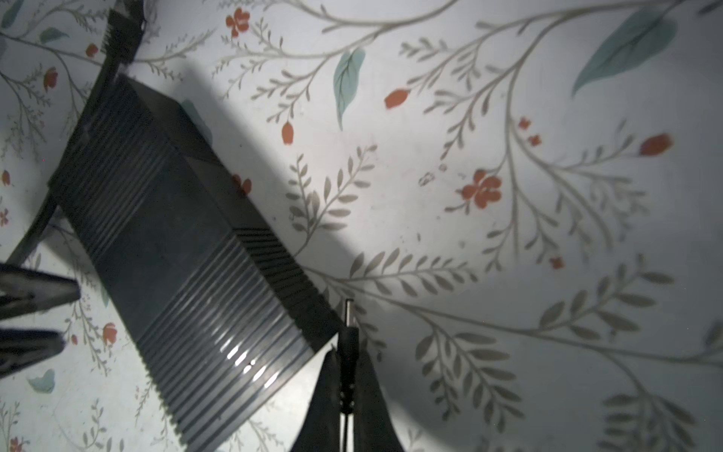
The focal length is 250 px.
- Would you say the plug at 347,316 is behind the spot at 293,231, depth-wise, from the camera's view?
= no
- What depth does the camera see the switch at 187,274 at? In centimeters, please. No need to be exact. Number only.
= 10
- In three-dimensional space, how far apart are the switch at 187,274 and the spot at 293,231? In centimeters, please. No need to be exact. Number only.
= 4
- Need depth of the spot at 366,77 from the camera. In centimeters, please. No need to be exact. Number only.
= 11
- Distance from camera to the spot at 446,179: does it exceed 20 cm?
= no
